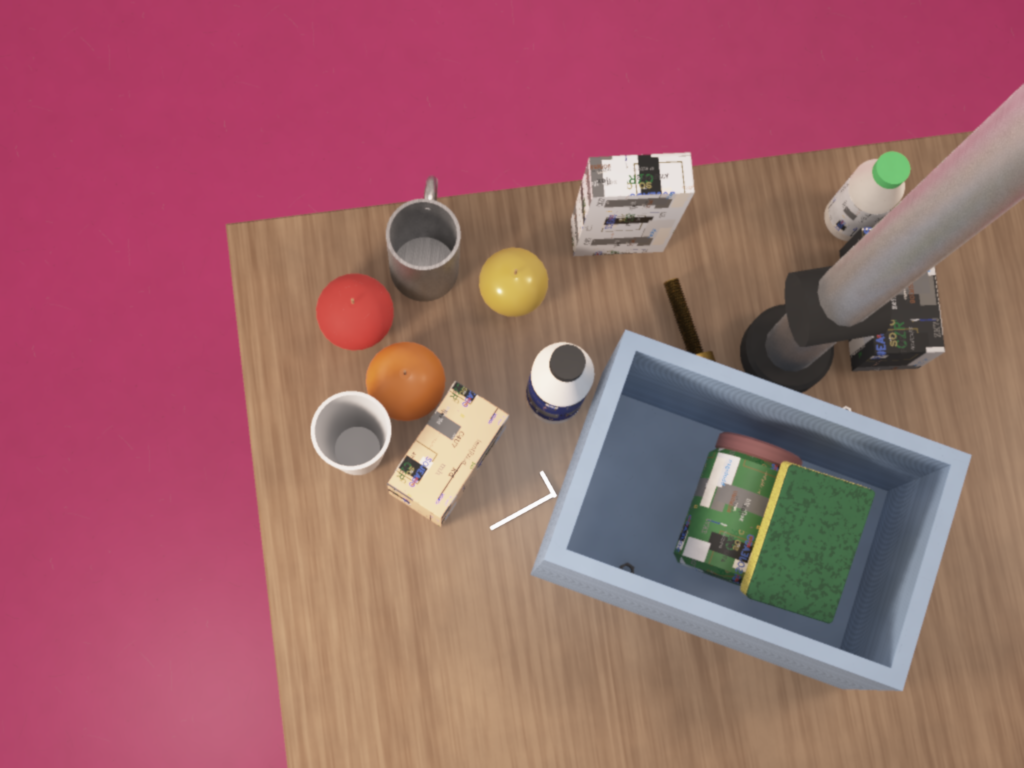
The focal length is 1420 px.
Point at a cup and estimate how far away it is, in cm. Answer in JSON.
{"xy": [351, 432], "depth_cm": 130.5}
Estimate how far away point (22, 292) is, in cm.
222.1
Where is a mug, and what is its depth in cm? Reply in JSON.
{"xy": [423, 246], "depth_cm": 134.4}
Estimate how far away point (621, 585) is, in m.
1.124
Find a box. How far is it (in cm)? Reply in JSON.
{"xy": [631, 203], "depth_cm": 121.0}
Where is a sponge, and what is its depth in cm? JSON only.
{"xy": [807, 542], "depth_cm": 114.5}
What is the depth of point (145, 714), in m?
2.102
